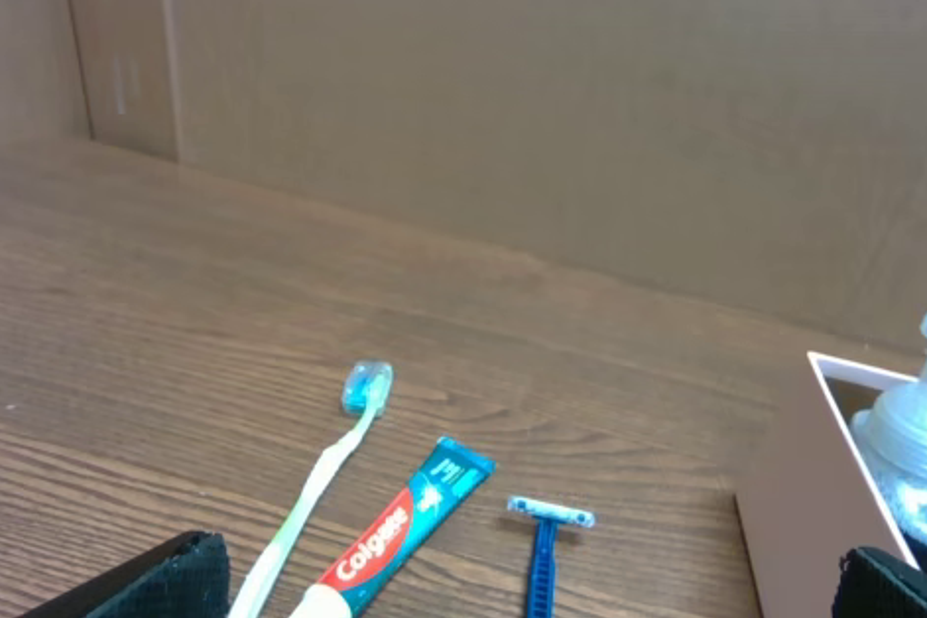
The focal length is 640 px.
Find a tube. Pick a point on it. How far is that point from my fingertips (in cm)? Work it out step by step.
Where the fingertips would meet: at (521, 570), depth ≈ 9.5 cm
Tube: at (455, 469), depth ≈ 33.8 cm
Ahead = object depth - fingertip depth = 33.8 - 9.5 = 24.3 cm
Right of the fingertips ≈ -3.7 cm
Down from the fingertips ≈ 3.2 cm
Distance = √(ahead² + right² + down²) = √(24.3² + (-3.7)² + 3.2²) = 24.8 cm
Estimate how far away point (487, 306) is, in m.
0.516
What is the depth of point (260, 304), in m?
0.451
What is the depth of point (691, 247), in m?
0.594
